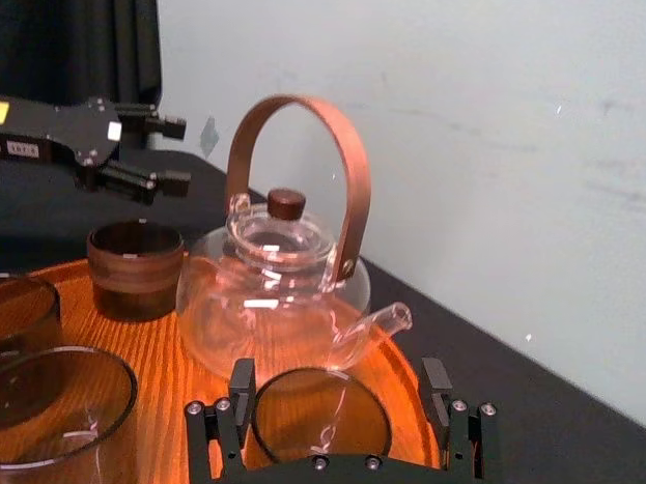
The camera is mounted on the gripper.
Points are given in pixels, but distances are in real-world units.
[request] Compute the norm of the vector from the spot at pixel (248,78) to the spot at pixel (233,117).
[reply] 7.9 cm
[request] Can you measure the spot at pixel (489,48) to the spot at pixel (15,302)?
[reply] 42.1 cm
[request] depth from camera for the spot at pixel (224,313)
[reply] 26.4 cm
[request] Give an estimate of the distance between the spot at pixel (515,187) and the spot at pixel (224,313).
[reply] 27.8 cm
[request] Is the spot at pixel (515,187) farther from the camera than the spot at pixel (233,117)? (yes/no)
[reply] No
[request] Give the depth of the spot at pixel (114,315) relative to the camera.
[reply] 31.4 cm
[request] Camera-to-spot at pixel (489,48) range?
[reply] 37.0 cm
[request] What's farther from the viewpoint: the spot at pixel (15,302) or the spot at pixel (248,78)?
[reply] The spot at pixel (248,78)
